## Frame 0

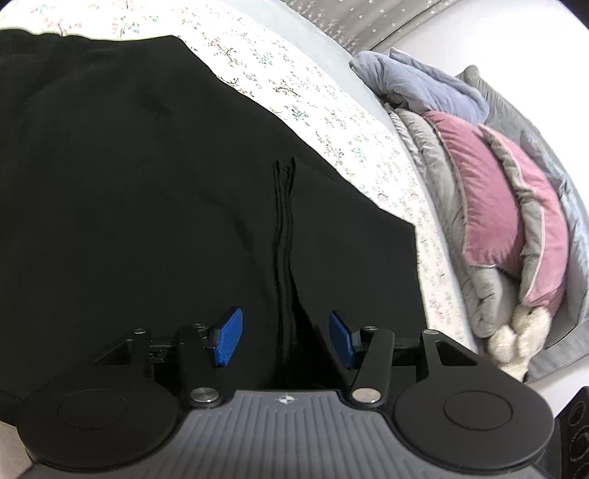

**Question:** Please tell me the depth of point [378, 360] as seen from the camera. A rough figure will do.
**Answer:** 76 mm

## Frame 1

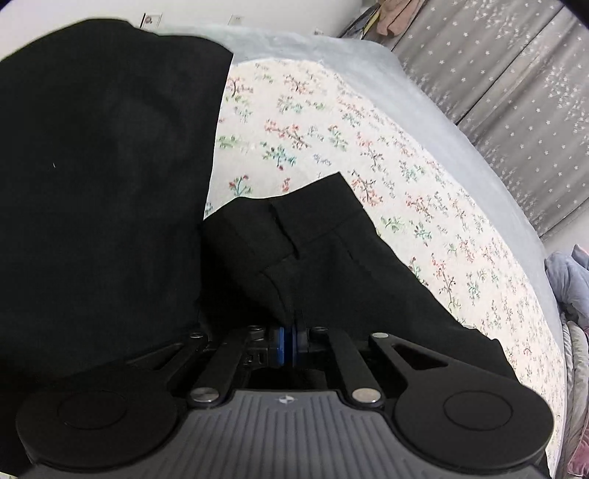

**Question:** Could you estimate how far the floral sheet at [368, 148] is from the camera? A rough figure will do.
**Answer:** 382 mm

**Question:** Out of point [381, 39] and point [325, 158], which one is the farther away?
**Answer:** point [381, 39]

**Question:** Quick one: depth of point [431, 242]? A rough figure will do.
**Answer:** 330 mm

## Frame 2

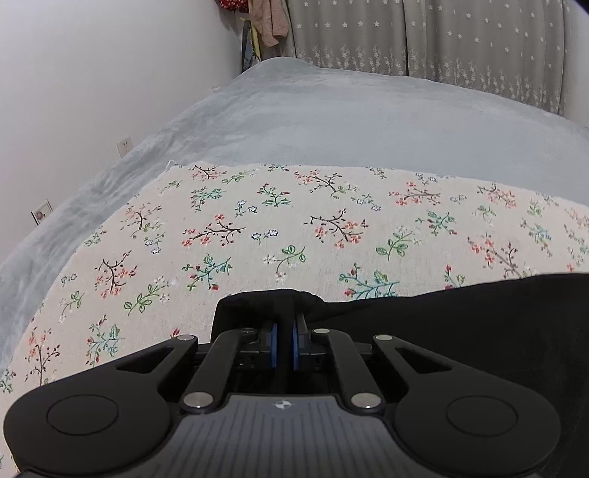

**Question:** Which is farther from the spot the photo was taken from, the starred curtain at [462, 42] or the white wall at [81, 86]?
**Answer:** the starred curtain

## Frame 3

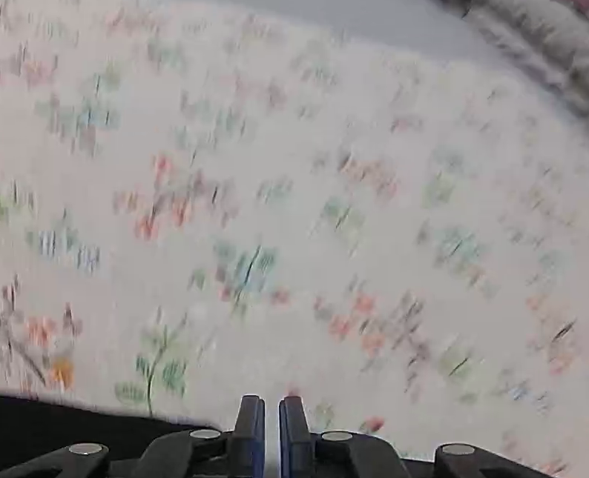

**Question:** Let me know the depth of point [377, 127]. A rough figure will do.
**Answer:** 364 mm

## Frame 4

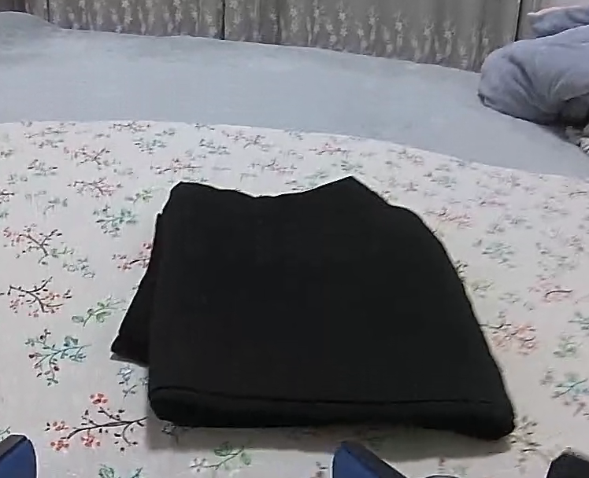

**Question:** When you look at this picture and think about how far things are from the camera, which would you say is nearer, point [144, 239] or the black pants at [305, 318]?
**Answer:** the black pants at [305, 318]

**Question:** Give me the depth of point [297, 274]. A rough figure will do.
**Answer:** 429 mm

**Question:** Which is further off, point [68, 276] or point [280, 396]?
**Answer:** point [68, 276]

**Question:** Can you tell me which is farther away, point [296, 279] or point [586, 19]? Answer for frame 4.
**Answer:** point [586, 19]

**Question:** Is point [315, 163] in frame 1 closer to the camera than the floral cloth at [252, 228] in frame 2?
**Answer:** no

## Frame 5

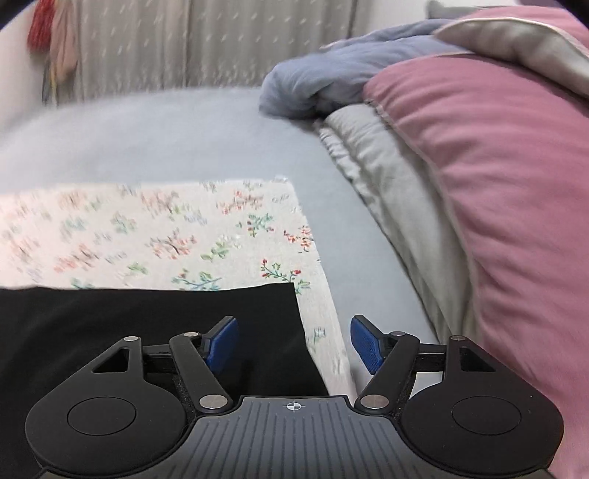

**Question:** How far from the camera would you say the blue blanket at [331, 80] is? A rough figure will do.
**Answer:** 464 mm

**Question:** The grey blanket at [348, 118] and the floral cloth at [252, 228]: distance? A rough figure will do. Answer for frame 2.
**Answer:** 332 mm

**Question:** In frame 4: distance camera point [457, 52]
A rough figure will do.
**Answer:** 2422 mm

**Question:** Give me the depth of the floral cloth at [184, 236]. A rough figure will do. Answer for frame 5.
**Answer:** 272 mm

